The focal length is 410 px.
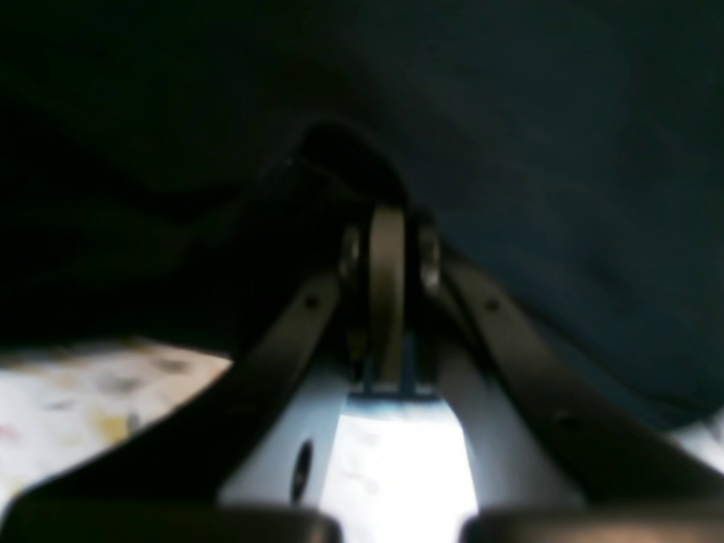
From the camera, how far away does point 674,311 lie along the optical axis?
6.64 inches

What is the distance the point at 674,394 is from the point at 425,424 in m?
0.116

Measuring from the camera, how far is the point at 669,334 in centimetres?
17.0

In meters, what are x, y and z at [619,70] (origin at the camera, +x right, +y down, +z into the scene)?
(0.101, -0.079, 0.152)

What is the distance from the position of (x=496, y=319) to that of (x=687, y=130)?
150 mm

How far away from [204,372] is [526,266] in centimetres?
15.1

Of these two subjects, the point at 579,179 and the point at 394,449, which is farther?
the point at 394,449

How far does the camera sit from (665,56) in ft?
0.499

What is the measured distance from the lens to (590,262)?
16.6cm

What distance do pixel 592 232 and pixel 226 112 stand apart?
151mm

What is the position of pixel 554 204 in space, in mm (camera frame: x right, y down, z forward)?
(79, -27, 162)

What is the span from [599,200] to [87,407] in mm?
246

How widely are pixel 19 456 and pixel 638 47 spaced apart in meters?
0.324

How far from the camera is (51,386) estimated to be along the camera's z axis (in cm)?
20.2

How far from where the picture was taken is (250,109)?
157 mm

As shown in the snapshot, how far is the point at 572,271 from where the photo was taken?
0.167 m

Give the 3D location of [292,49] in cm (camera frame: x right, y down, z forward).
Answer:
(-2.5, -8.1, 15.3)

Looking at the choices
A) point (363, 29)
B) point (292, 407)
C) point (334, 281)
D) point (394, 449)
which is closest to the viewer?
point (292, 407)

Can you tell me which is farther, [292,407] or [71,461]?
[71,461]

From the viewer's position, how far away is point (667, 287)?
168 mm

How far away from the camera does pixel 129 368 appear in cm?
19.9

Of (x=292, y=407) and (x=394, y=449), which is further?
(x=394, y=449)

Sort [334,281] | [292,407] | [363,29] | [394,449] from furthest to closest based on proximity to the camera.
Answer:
1. [394,449]
2. [363,29]
3. [334,281]
4. [292,407]
